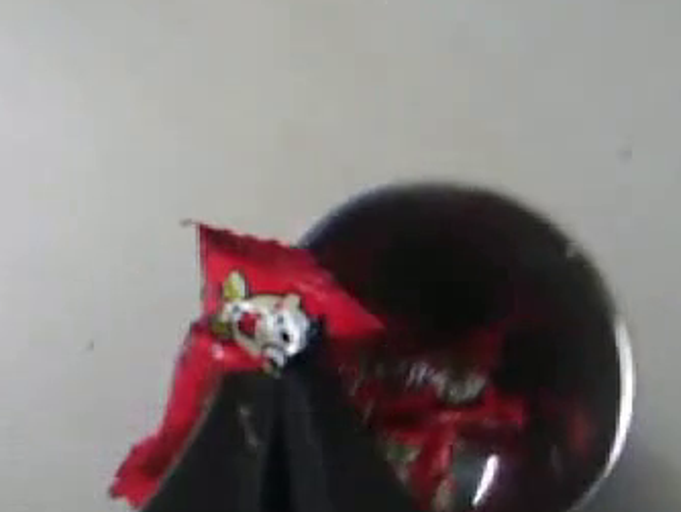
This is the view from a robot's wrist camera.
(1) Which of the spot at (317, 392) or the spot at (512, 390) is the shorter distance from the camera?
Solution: the spot at (317, 392)
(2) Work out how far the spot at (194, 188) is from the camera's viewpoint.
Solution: 266 mm
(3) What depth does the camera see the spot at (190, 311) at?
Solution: 255 mm
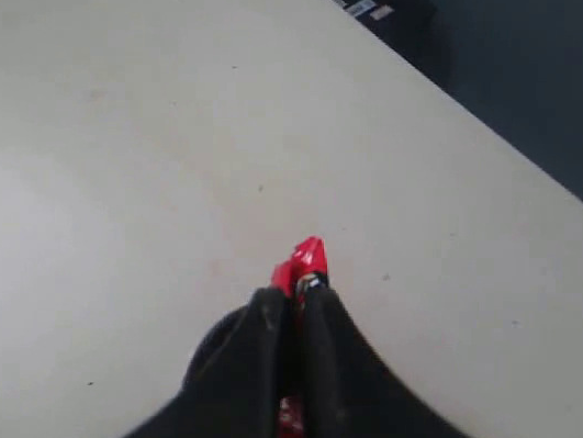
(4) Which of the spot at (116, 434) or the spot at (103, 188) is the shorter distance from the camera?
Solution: the spot at (116, 434)
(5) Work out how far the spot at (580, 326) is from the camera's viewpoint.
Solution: 292 mm
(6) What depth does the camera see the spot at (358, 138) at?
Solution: 339 mm
